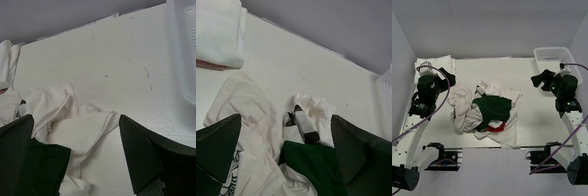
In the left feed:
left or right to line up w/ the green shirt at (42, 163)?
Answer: From what I can see, left.
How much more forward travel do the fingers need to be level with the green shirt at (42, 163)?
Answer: 3.0 centimetres from the fingertips.
